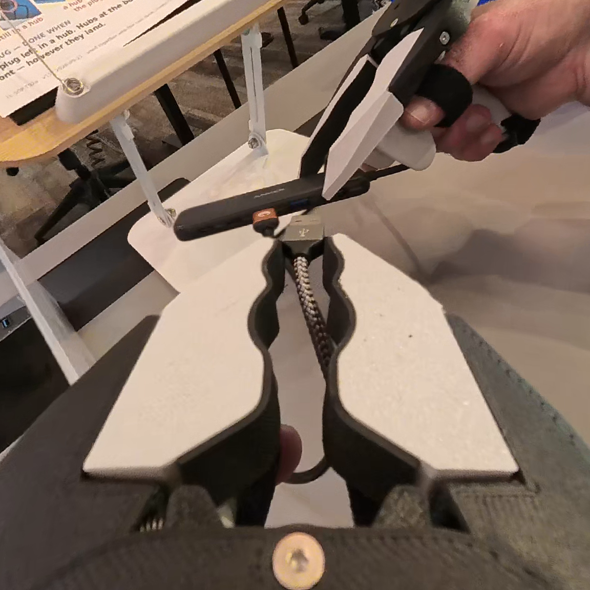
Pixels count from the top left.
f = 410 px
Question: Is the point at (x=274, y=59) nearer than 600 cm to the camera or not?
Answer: Yes.

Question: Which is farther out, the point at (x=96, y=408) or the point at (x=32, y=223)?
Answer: The point at (x=32, y=223).

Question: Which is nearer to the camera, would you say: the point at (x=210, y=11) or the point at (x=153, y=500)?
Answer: The point at (x=153, y=500).

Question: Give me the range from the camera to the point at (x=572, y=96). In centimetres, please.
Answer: ~24.9 cm.

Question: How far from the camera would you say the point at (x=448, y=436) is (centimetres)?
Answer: ~6.8 cm.

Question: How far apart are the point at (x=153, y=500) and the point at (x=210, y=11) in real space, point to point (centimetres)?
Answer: ~31.6 cm.

